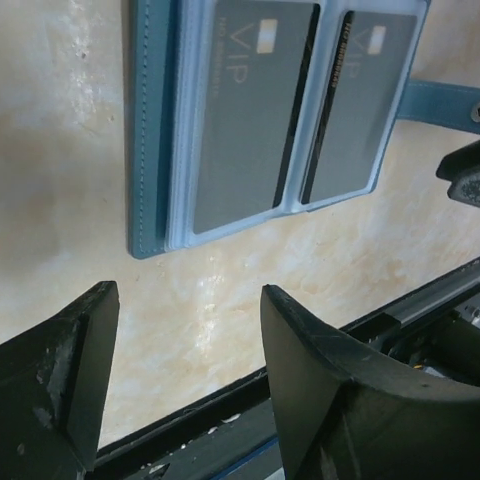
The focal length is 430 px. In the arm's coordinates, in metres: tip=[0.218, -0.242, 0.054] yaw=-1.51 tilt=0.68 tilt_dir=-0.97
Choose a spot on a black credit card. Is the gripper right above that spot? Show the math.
Black credit card: at (262, 39)
Spot straight below the gripper: (133, 249)
Offset right in the image ≈ 0.050 m
Offset up in the image ≈ 0.076 m
Image right, in the arm's axes = (cos(yaw), sin(yaw)) = (cos(-1.51), sin(-1.51)) = (0.061, -0.998)
Image up, in the arm's axes = (-sin(yaw), cos(yaw)) = (0.998, 0.061)
Move = offset right × image right + offset up × image up = 0.050 × (0.061, -0.998) + 0.076 × (0.998, 0.061) = (0.079, -0.045) m
Goal = tip + move = (0.218, -0.242) + (0.079, -0.045) = (0.297, -0.287) m
Length of the move = √(0.079² + (-0.045)²) = 0.091 m
Lined up (within 0.02 m)? 0.091 ≥ 0.02, so no
